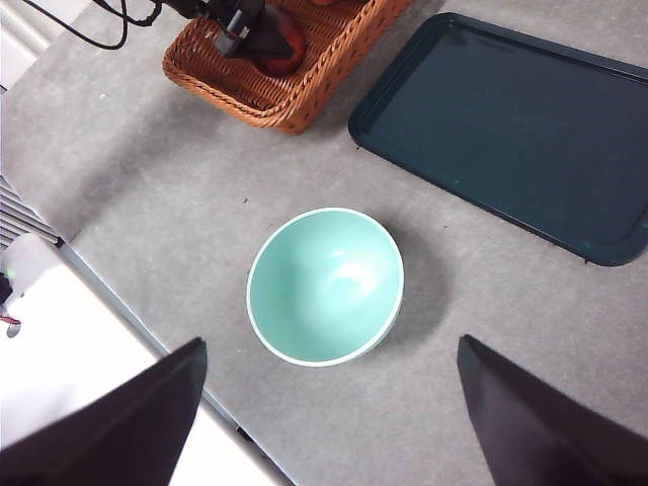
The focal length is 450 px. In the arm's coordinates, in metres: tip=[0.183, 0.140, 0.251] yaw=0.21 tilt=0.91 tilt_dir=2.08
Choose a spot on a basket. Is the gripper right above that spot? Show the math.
Basket: pixel (347, 34)
Going straight down, the gripper lands at: (450, 433)
Gap right in the image: about -0.041 m
Gap up in the image: about 0.324 m
Image right, in the arm's axes = (cos(yaw), sin(yaw)) = (cos(0.21), sin(0.21)) = (0.978, 0.208)
Image up, in the arm's axes = (-sin(yaw), cos(yaw)) = (-0.208, 0.978)
Move = gap right * image right + gap up * image up = -0.041 * (0.978, 0.208) + 0.324 * (-0.208, 0.978) = (-0.107, 0.308) m
Goal = tip + move = (0.183, 0.140) + (-0.107, 0.308) = (0.076, 0.448) m
Length of the move = sqrt((-0.107)^2 + 0.308^2) = 0.326 m
Lined up (within 0.02 m)? 0.326 >= 0.02, so no
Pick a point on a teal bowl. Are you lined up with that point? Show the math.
Teal bowl: pixel (325, 282)
Going straight down, the gripper lands at: (450, 433)
Gap right in the image: about -0.088 m
Gap up in the image: about 0.119 m
Image right, in the arm's axes = (cos(yaw), sin(yaw)) = (cos(0.21), sin(0.21)) = (0.978, 0.208)
Image up, in the arm's axes = (-sin(yaw), cos(yaw)) = (-0.208, 0.978)
Move = gap right * image right + gap up * image up = -0.088 * (0.978, 0.208) + 0.119 * (-0.208, 0.978) = (-0.111, 0.098) m
Goal = tip + move = (0.183, 0.140) + (-0.111, 0.098) = (0.072, 0.238) m
Length of the move = sqrt((-0.111)^2 + 0.098^2) = 0.148 m
Lined up (within 0.02 m)? 0.148 >= 0.02, so no
